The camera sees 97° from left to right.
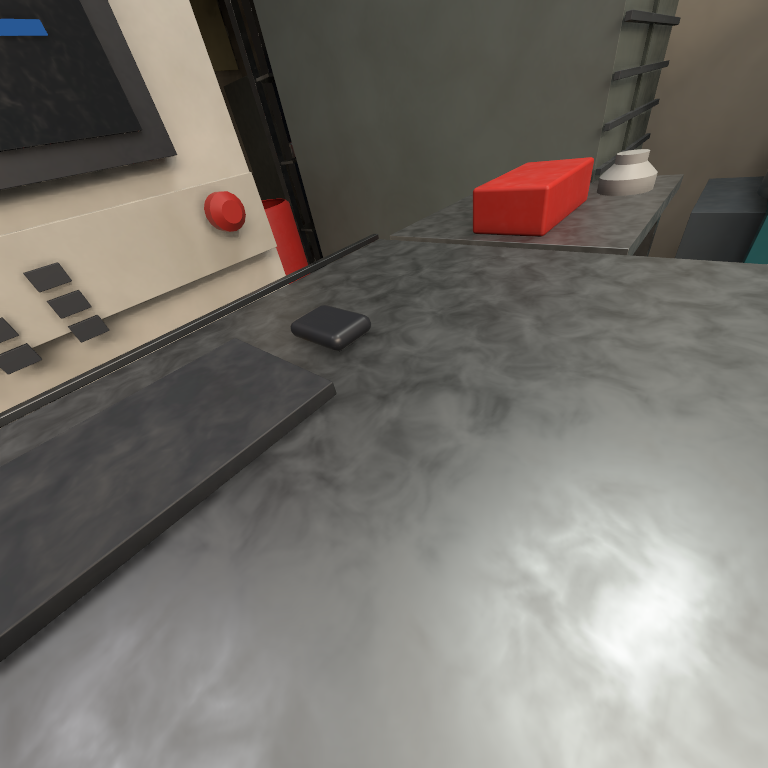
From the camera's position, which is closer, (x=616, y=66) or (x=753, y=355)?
(x=753, y=355)

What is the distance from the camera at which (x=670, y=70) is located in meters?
1.894

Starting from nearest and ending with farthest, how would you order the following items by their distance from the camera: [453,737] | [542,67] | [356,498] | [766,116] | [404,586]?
[453,737] → [404,586] → [356,498] → [542,67] → [766,116]

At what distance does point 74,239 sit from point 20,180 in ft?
0.560

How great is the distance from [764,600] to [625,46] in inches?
72.93

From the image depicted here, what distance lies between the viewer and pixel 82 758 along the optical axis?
0.679 ft

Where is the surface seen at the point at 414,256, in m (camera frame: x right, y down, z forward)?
(0.076, -0.317, 0.834)

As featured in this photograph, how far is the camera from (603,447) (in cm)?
31.8

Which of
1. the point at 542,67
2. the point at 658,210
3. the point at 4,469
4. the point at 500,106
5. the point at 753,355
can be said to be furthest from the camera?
the point at 500,106

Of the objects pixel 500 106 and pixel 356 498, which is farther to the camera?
pixel 500 106

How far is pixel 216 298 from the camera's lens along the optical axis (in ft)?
5.013

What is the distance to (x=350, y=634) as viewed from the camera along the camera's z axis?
0.234m

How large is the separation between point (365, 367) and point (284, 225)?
220.7 centimetres

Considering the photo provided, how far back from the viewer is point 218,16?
3.563 metres

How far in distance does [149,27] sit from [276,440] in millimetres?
1572

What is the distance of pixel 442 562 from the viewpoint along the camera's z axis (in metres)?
0.262

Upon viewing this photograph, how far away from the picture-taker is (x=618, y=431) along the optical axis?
33.0cm

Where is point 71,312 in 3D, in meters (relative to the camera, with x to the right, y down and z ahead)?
(-1.014, -0.232, 1.090)

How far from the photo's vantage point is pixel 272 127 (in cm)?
279.9

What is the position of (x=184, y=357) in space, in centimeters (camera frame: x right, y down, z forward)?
(-36.2, -4.8, 61.0)

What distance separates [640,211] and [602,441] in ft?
3.669

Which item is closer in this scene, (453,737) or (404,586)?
(453,737)

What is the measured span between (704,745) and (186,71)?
1.890 metres
